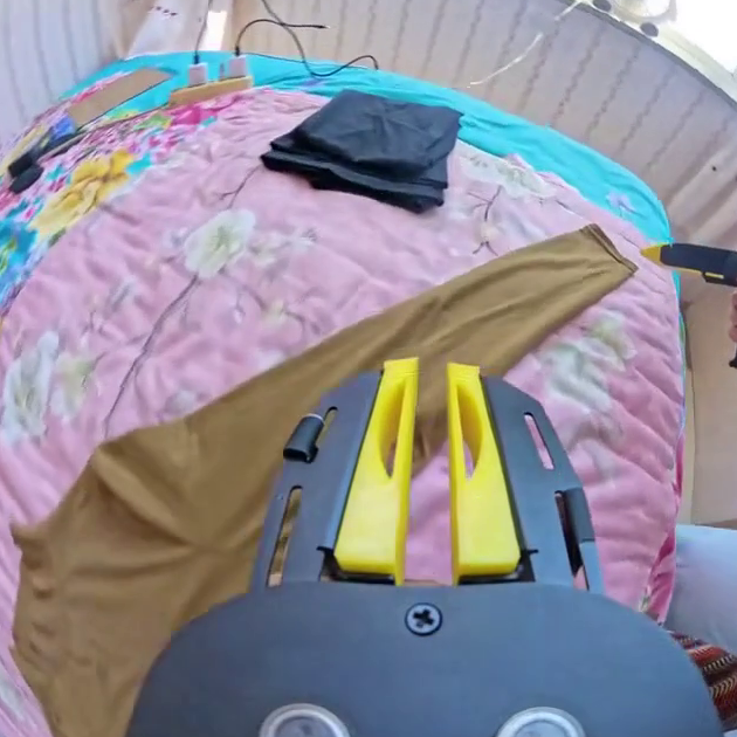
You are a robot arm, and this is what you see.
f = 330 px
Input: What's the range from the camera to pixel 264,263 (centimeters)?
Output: 32.7 centimeters.
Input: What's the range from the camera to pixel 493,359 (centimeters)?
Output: 28.6 centimeters.
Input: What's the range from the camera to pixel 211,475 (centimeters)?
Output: 23.9 centimeters.
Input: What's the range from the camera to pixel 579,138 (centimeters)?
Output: 85.6 centimeters.
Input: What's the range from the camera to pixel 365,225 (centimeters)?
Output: 36.3 centimeters.
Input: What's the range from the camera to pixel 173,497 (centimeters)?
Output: 22.5 centimeters.
